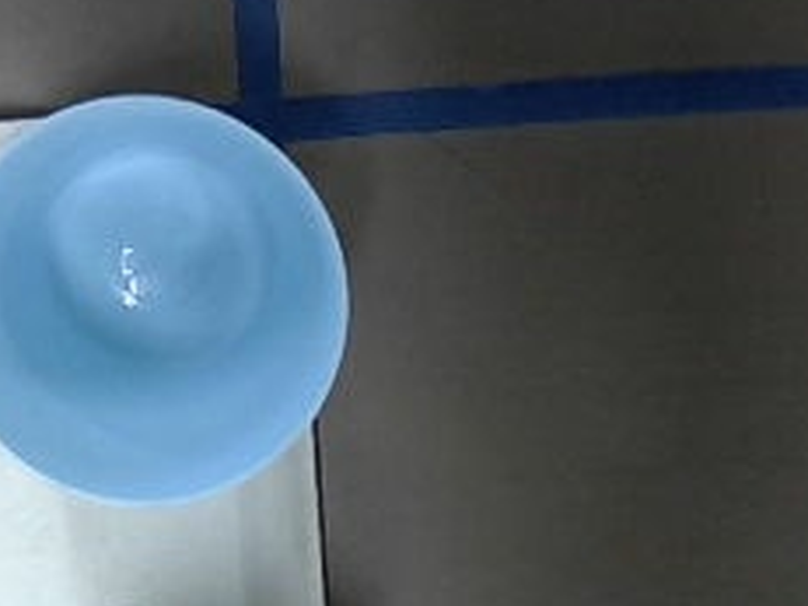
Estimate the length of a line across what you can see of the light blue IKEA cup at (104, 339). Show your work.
True size ≈ 8.0 cm
Opposite edges: (1, 443), (286, 158)
Apparent size = sqrt((286 - 1)^2 + (443 - 158)^2) = 403 px
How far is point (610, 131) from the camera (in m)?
0.377
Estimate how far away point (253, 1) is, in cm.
37.2
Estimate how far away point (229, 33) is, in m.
0.374
